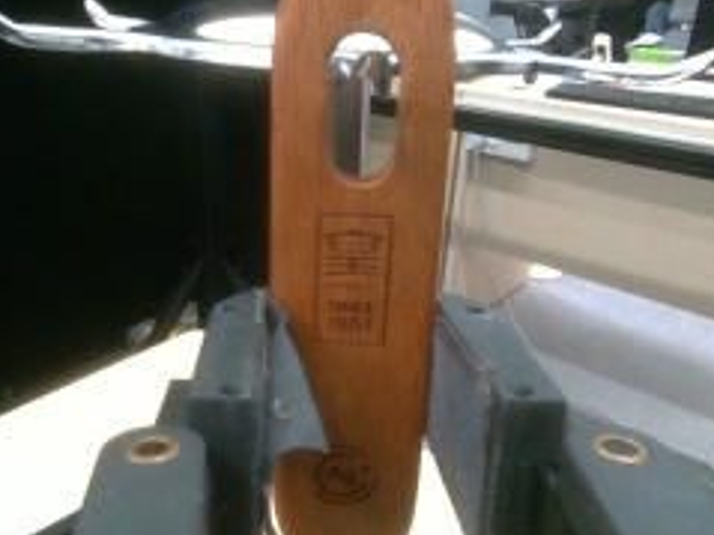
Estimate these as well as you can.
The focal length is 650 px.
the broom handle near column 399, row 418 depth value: No broom handle visible
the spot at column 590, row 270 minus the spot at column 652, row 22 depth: -1.31 meters
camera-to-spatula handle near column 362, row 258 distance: 0.09 meters
